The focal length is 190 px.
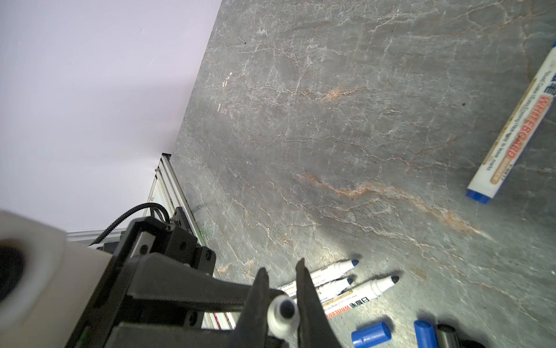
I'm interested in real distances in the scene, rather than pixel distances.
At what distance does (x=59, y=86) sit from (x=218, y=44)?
347 mm

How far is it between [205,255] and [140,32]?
522 mm

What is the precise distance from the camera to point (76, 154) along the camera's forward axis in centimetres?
49.3

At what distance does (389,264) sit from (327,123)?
153 millimetres

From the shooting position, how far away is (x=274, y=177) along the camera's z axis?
0.288 metres

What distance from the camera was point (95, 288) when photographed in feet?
0.348

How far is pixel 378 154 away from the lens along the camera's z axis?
0.197m

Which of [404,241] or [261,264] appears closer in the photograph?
[404,241]

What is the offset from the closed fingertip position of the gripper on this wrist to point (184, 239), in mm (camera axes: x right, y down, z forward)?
(-77, 4, 62)

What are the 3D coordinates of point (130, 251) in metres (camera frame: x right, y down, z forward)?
(-0.097, 0.050, 0.124)

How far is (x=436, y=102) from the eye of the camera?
0.560ft

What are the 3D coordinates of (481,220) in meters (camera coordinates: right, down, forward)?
(0.149, 0.037, 0.145)

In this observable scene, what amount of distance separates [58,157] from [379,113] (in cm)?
70.4

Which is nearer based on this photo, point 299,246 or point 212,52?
point 299,246

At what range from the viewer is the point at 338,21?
0.244m

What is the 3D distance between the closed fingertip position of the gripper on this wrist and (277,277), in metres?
0.193

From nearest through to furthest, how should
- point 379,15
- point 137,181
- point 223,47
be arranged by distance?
point 379,15, point 223,47, point 137,181

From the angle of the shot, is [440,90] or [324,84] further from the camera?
[324,84]

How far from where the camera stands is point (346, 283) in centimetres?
19.7

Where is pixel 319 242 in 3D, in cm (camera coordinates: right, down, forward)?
(4.5, 8.2, 23.0)

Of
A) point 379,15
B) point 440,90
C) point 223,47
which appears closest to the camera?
point 440,90

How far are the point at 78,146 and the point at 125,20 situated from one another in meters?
0.308

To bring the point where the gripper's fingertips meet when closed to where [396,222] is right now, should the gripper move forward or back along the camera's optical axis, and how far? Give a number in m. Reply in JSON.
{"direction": "forward", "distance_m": 0.086}

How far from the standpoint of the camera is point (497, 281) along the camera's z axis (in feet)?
0.448

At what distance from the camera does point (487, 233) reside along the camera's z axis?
0.466 ft

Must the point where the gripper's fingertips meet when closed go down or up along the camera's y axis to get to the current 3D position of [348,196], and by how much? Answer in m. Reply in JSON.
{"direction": "up", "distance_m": 0.021}

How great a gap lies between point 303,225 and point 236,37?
378 mm
